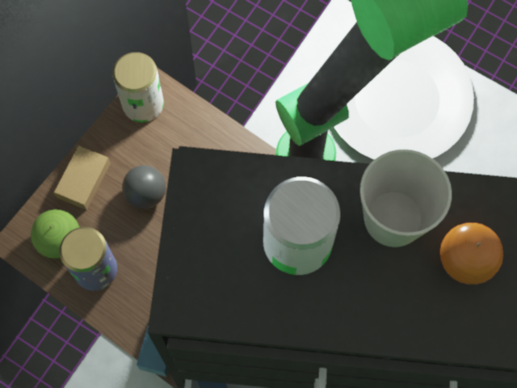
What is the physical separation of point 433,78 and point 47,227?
656 mm

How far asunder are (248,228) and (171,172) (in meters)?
0.106

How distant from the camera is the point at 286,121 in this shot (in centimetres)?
136.1

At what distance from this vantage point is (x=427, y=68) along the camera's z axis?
1.595 m

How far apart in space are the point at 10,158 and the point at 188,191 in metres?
0.708

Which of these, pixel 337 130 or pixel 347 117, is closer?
pixel 347 117

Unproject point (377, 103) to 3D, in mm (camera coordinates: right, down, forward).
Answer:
(191, -145, 1577)

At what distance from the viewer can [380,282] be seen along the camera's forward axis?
1.046 m

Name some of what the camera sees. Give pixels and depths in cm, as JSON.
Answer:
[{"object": "ball", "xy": [144, 187], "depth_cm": 146.4}, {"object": "cup", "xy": [404, 196], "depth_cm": 107.3}]

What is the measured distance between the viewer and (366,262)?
105.3 centimetres

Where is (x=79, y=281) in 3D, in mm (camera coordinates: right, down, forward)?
(-261, 128, 1434)

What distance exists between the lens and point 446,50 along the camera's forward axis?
1.591 m

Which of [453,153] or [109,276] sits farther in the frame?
[453,153]

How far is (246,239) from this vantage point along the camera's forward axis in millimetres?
1061

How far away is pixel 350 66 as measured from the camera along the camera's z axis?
1.036 metres

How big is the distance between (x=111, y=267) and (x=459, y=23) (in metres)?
1.388

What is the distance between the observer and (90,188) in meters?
1.502
